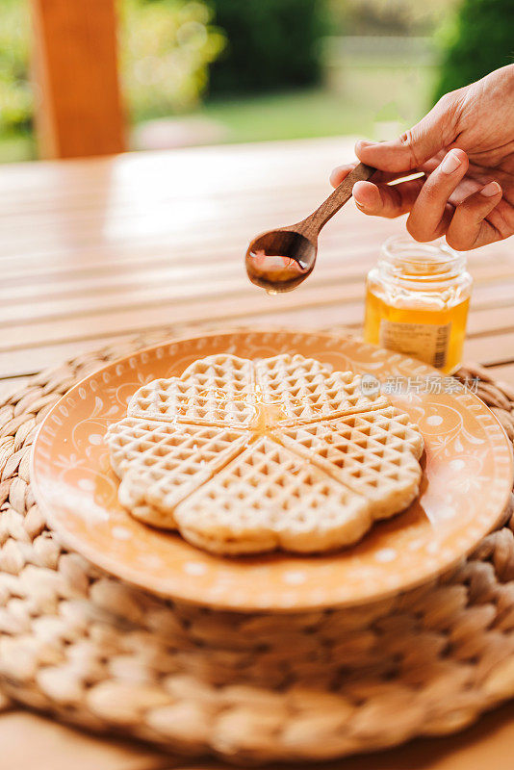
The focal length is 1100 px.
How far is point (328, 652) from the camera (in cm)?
49.3
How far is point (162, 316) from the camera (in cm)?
78.2
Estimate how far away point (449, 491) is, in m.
0.539
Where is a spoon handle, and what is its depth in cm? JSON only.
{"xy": [335, 200], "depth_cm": 62.3}
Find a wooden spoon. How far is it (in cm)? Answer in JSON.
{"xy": [296, 242], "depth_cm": 62.8}
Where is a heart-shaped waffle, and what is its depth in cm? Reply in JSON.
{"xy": [263, 455], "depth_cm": 56.8}
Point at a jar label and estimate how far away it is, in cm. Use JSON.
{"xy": [417, 340], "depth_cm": 64.9}
